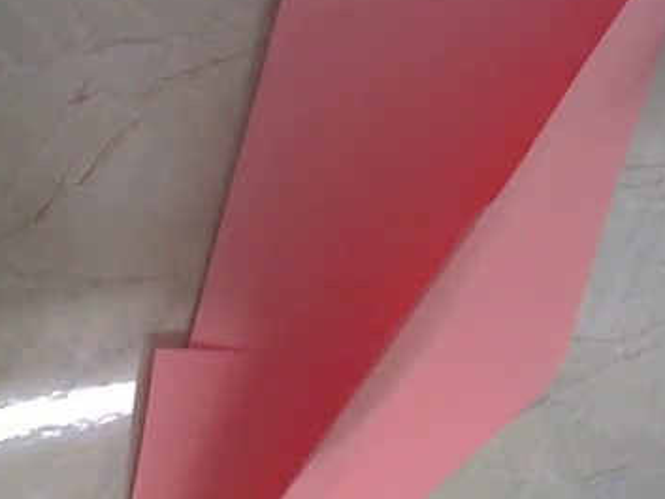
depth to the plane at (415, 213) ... 148 millimetres.
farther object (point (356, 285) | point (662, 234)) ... Point (662, 234).
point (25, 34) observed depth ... 102 millimetres.
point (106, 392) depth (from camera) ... 122 millimetres.
